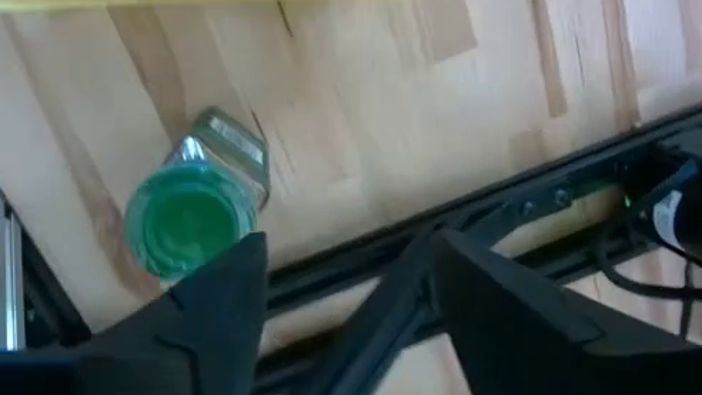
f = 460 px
distance from camera to the green-capped jar at x=196, y=213	16.0 centimetres
depth of the spot at x=577, y=238	30.3 centimetres
the spot at x=679, y=227 distance from viewpoint	25.8 centimetres
Euclidean distance the spot at x=577, y=238 to the spot at x=4, y=27	34.9 centimetres
